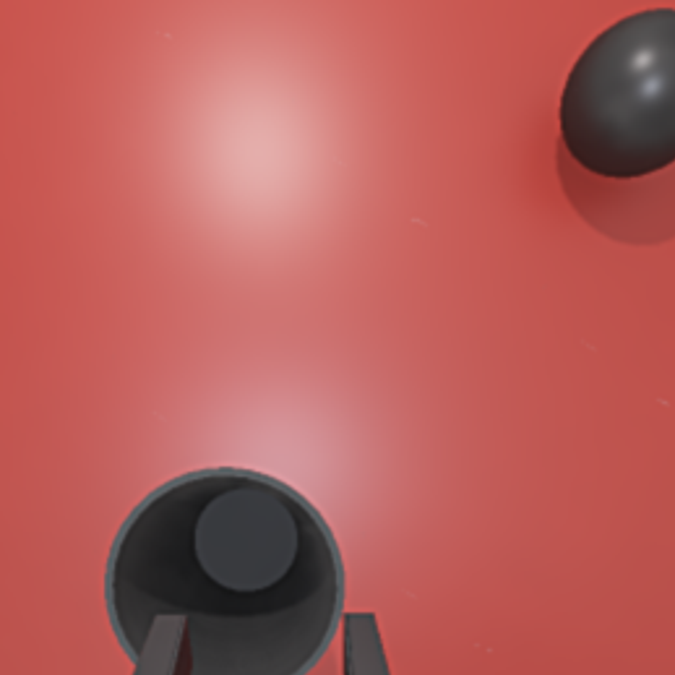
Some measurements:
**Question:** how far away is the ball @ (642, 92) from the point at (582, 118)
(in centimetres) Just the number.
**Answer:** 2.5

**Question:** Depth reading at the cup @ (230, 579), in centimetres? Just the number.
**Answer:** 29.1

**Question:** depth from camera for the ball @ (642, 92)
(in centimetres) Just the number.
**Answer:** 29.0

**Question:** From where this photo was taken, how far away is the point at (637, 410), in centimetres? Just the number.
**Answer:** 32.8

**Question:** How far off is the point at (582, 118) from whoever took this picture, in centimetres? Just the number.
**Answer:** 30.7

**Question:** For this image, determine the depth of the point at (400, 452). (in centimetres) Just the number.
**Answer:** 31.4

